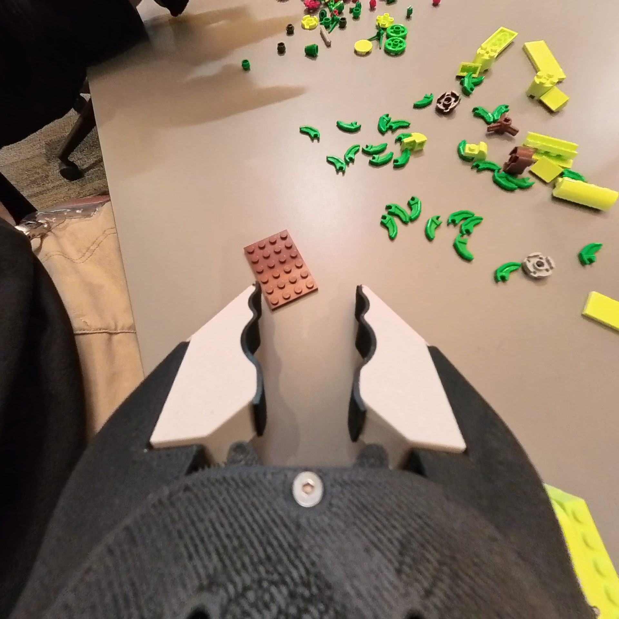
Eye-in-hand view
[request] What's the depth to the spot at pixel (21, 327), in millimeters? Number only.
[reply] 146
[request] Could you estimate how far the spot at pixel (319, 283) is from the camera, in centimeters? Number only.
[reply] 16.6
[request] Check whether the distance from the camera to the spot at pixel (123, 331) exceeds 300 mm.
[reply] no
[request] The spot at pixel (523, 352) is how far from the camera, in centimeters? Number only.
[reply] 14.7
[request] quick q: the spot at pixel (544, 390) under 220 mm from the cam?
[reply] yes
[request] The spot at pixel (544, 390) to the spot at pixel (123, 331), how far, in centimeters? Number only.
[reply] 27.7
